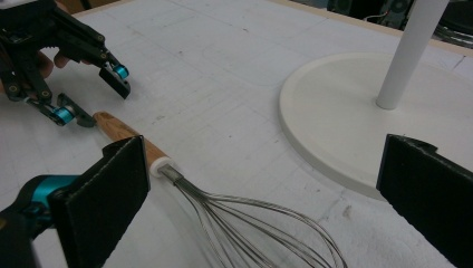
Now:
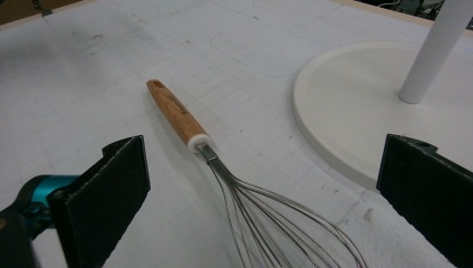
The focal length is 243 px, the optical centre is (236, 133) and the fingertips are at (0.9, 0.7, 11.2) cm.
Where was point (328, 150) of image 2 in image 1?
[311, 152]
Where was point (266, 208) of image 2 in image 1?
[241, 215]
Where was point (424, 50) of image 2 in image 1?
[396, 59]
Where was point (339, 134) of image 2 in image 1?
[322, 138]
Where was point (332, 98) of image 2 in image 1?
[316, 105]
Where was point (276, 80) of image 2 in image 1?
[264, 89]
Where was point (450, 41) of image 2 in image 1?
[418, 50]
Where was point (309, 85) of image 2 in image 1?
[294, 93]
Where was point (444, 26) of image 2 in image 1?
[412, 35]
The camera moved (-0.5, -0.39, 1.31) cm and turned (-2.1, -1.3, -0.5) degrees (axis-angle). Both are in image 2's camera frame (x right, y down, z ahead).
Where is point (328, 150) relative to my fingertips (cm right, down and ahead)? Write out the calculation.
Match in image 1: (311, 152)
Lens distortion: small, but the point shifts too little to triangulate reliably
Depth ≈ 18.8 cm
Right of the camera = (x - centre x) × depth / focal length = (328 - 236) × 18.8 / 243 = 7.1 cm
Down from the camera = (y - centre y) × depth / focal length = (150 - 133) × 18.8 / 243 = 1.3 cm
Offset = (right, down, depth) - fingertips = (7.1, 1.3, 18.8) - (0.9, 0.7, 11.2) = (6.2, 0.6, 7.6) cm
Between the fingers? no
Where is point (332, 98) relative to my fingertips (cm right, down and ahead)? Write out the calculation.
Match in image 1: (316, 105)
Lens distortion: small
Corrected for the turn = (316, 105) rotated by (2.1, 1.3, 0.5) degrees = (323, 96)
Parallax in x = 323 - 332 = -9 px, too small to triangulate
Depth ≈ 22.6 cm
Right of the camera = (x - centre x) × depth / focal length = (332 - 236) × 22.6 / 243 = 8.9 cm
Down from the camera = (y - centre y) × depth / focal length = (98 - 133) × 22.6 / 243 = -3.3 cm
Offset = (right, down, depth) - fingertips = (8.9, -3.3, 22.6) - (0.9, 0.7, 11.2) = (8.0, -4.0, 11.4) cm
Between the fingers? no
